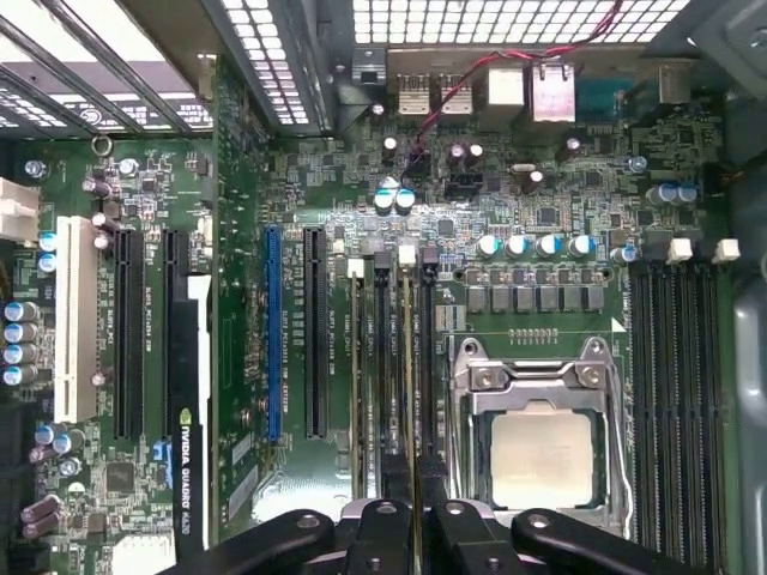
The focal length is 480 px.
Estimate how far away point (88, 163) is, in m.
0.21
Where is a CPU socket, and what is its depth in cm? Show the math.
Pixel: (543, 447)
Edge pixels: (449, 437), (623, 435)
Size in the image = √((623 − 449)² + (437 − 435)²) = 174 px
True size ≈ 7.6 cm
Depth = focal length × true size ÷ size in the image = 480 × 7.6 ÷ 174 = 21.0 cm
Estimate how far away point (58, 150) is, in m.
0.21
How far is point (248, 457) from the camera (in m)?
0.17
